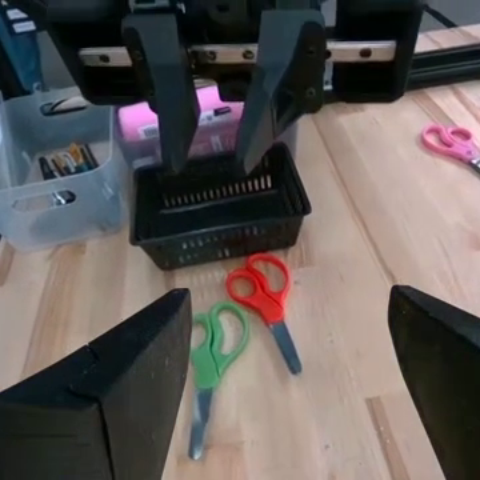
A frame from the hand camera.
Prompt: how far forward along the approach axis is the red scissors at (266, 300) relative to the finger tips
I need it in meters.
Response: 0.224 m along the approach axis.

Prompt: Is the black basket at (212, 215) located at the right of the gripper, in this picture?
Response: no

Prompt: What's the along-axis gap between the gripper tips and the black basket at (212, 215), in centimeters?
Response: Around 33.5 cm forward.

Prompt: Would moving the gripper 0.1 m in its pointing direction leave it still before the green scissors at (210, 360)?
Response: yes

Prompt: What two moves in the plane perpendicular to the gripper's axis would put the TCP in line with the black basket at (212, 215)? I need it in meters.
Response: Shift 0.059 m left and 0.083 m down.

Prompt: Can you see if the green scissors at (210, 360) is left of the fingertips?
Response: yes

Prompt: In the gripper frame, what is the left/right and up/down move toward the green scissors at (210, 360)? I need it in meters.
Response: Go 0.048 m left and 0.148 m down.

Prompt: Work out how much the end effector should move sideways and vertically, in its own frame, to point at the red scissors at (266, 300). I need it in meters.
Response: Move the gripper 0.005 m left and 0.122 m down.

